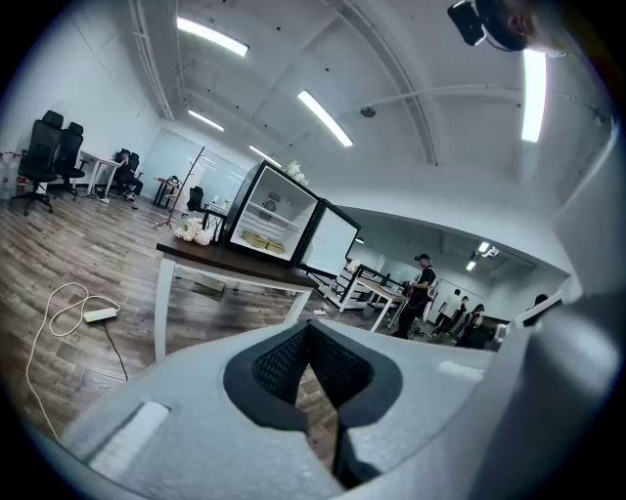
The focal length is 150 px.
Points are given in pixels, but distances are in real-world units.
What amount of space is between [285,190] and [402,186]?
108.53 inches

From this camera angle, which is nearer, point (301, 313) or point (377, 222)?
point (301, 313)

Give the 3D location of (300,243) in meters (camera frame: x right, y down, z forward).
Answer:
(-0.054, -0.025, 0.917)

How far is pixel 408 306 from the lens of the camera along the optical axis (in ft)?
7.982

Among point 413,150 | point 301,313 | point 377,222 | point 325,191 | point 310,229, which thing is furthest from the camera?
point 377,222

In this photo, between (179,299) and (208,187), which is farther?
(208,187)

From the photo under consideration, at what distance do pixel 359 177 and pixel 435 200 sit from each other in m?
1.878

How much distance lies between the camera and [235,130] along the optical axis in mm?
3841

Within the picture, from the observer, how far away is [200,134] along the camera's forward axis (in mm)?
3367

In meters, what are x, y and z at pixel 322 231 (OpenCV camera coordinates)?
(0.082, -0.102, 0.943)

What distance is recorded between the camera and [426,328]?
356.6 centimetres

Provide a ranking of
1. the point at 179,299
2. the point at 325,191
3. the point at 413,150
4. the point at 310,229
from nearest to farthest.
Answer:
the point at 310,229, the point at 179,299, the point at 413,150, the point at 325,191

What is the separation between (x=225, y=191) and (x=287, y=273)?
5004mm

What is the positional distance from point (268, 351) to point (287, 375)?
0.101 ft

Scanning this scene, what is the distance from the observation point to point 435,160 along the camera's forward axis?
2089mm

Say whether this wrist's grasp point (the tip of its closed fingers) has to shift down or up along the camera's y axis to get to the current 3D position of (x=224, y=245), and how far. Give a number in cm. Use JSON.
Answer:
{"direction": "up", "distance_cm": 6.5}

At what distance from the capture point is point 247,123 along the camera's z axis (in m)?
3.603

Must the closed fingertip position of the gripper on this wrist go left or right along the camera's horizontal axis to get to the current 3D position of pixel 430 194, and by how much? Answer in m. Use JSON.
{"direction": "right", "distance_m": 2.171}

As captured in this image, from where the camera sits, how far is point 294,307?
891mm

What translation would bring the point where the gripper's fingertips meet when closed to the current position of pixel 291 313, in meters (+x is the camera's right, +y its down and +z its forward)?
(-0.119, 0.370, 0.780)

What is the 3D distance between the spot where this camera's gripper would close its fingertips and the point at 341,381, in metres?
0.051

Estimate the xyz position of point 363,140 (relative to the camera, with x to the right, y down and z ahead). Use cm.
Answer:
(120.1, -240.6, 275.9)

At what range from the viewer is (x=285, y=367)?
0.248 ft

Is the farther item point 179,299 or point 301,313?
point 301,313

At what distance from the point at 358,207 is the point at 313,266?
2.769 meters

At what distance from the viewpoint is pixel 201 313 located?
3.557 feet

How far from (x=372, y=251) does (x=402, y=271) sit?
132.9cm
